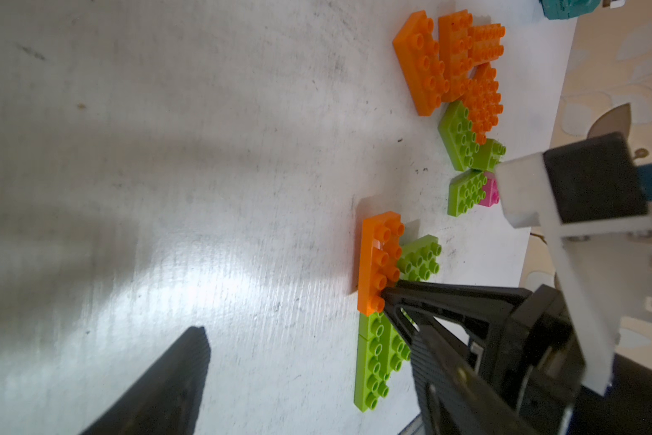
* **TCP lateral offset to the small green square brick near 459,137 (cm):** 13 right
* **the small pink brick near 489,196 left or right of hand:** right
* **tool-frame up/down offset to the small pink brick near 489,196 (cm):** 7 down
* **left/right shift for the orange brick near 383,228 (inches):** 2 right
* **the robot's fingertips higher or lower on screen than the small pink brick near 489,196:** lower
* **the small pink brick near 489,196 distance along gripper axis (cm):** 21
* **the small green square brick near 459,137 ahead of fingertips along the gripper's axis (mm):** 181
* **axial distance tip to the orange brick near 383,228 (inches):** 4
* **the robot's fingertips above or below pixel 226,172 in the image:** below
